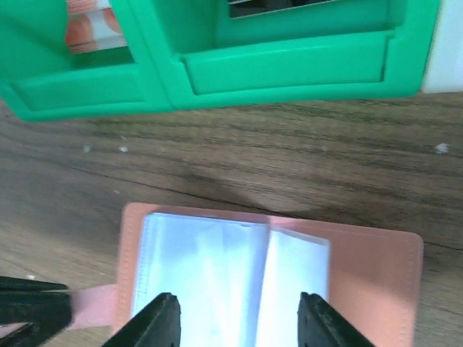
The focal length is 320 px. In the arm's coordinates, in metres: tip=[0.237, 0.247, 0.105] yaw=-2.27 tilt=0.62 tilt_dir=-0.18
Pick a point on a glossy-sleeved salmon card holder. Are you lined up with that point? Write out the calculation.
Glossy-sleeved salmon card holder: at (384, 279)
Where the gripper would land, going straight down: (288, 276)
Offset right in the image ~ 0.045 m
Offset up in the image ~ 0.000 m
Image right, in the arm's axes = (cos(yaw), sin(yaw)) = (cos(-2.27), sin(-2.27)) = (-0.644, -0.765)
Image up, in the arm's axes = (-sin(yaw), cos(yaw)) = (0.765, -0.644)
Move = offset right * image right + offset up * image up = 0.045 * (-0.644, -0.765) + 0.000 * (0.765, -0.644) = (-0.029, -0.034) m
New position = tip + move = (0.237, 0.247) + (-0.029, -0.034) = (0.208, 0.213) m
Distance to move = sqrt((-0.029)**2 + (-0.034)**2) = 0.045 m
Lined up (within 0.02 m)? 0.045 >= 0.02, so no
